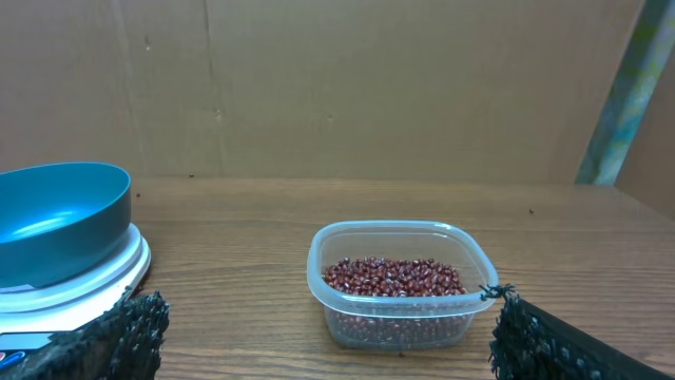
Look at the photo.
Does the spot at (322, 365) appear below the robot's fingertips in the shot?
yes
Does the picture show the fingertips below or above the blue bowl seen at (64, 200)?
below
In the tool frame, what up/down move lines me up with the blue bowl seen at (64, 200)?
down: 10.6 cm
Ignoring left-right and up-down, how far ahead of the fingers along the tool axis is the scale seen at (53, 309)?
about 15.4 cm
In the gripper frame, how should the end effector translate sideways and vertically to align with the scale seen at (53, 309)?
left: 24.9 cm; down: 15.1 cm
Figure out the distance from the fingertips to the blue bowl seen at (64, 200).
about 43.6 cm
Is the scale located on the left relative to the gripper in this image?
yes
